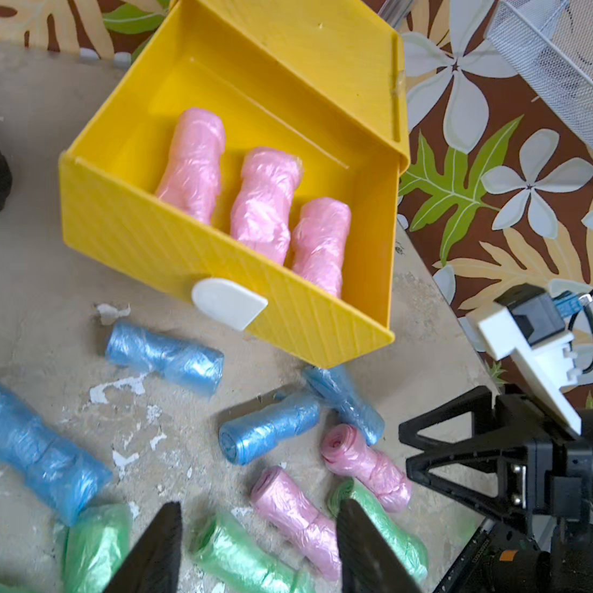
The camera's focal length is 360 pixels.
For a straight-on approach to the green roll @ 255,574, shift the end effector 7 mm to the left and 209 mm down.
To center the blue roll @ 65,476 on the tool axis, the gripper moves 136 mm to the left and 115 mm down.
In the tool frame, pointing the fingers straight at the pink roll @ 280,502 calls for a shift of 15 mm to the right and 191 mm down.
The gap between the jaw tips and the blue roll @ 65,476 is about 211 mm.
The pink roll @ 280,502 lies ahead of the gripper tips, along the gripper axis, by 152 mm.
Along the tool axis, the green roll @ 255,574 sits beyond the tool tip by 105 mm.
